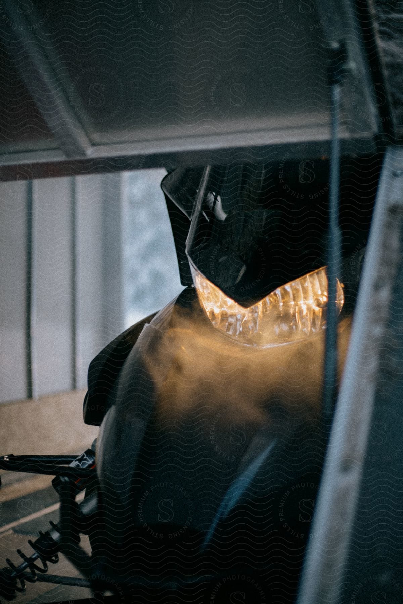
Input: How far is the spot at pixel (38,504) to the headlight lens at (270,311) in feet? Roughly is fine.
Output: approximately 3 ft
Input: How far back from the lens is the headlight lens at (270,311) in feet? Roughly is fine.
Output: approximately 3 ft
Input: The spot at pixel (89,176) and the spot at pixel (195,364): distance in feet? Roughly is fine.
Output: approximately 2 ft
Input: Relative to the spot at pixel (195,364), how far back does the spot at pixel (89,176) sit in feet? Roughly is fine.
Output: approximately 1 ft
